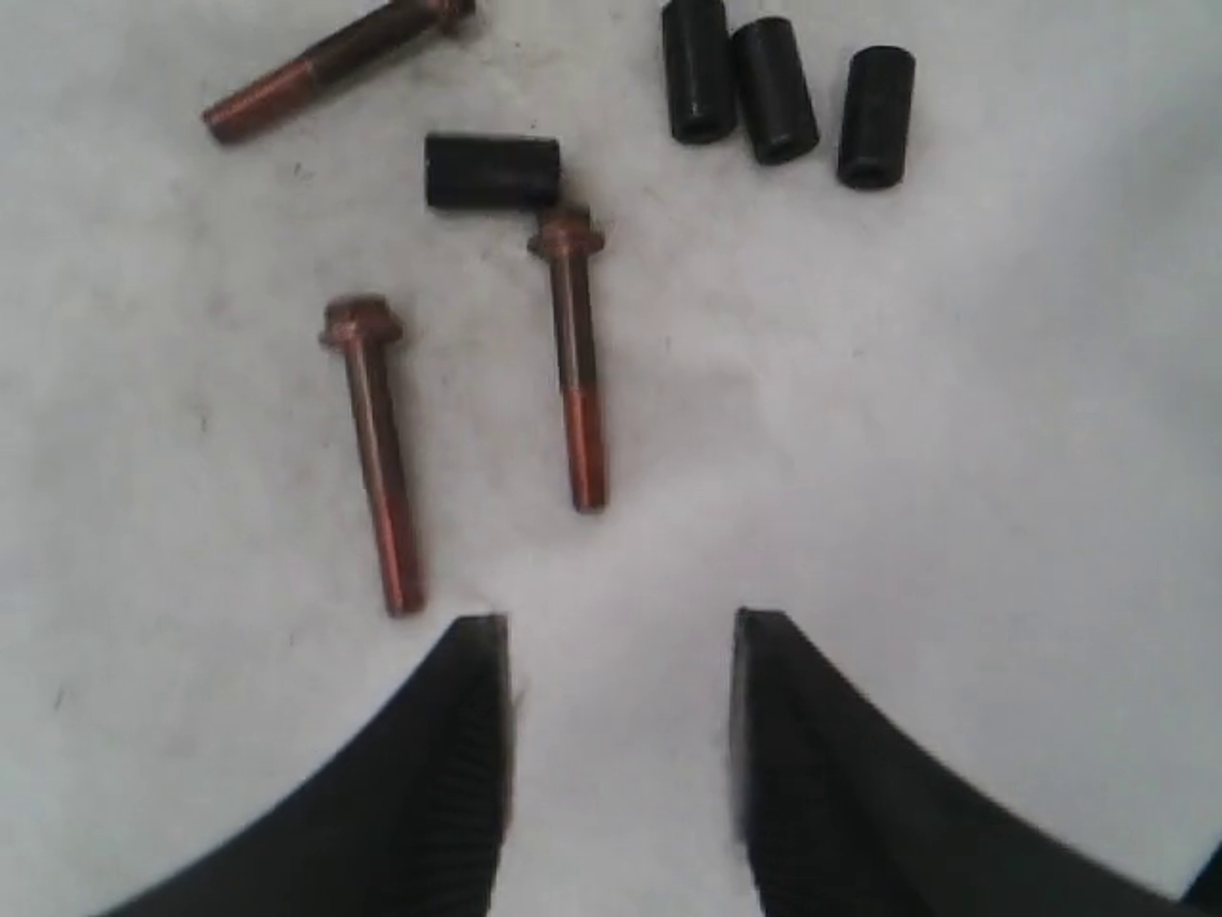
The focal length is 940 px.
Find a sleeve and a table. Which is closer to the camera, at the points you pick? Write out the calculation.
Sleeve: at (493, 172), depth ≈ 23.0 cm
Table: at (991, 478), depth ≈ 25.5 cm
Compare the depths: 23.0 < 25.5
Closer to the camera: sleeve
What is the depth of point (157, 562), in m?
0.216
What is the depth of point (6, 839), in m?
0.202
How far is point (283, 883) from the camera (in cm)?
6.4
